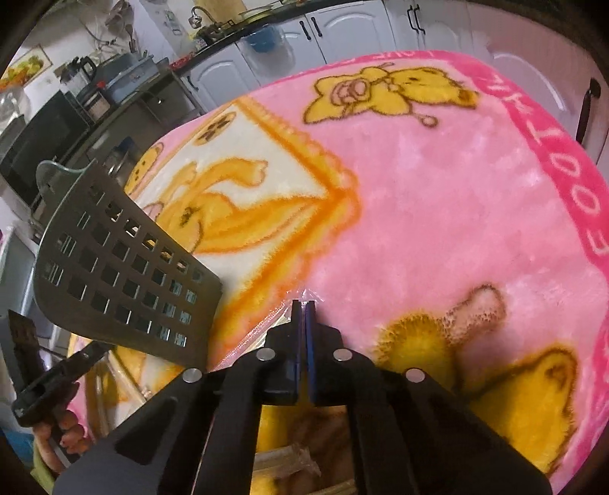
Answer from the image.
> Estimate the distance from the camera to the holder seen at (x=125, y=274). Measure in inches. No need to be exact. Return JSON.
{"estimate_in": 4}
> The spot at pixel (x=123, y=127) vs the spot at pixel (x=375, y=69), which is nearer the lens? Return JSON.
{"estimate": "spot at pixel (x=375, y=69)"}
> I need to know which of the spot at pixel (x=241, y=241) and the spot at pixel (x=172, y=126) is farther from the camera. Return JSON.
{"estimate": "spot at pixel (x=172, y=126)"}
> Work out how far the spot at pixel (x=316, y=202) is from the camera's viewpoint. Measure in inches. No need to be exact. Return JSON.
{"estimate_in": 7}
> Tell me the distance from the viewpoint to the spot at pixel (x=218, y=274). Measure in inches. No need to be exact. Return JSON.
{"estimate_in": 7}
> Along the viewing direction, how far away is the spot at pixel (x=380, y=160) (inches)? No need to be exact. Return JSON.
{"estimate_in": 6}
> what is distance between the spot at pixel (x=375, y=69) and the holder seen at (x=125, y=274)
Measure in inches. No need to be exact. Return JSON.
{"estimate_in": 15}
